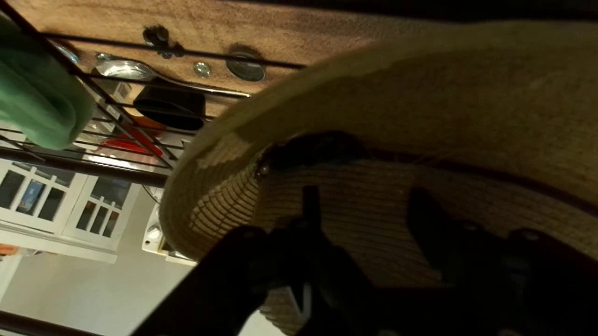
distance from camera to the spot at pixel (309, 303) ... 10 centimeters.
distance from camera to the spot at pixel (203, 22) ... 33 centimeters.
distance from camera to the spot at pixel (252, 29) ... 32 centimeters.
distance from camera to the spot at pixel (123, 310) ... 240 centimeters.
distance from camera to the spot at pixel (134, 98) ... 50 centimeters.
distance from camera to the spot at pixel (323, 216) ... 16 centimeters.
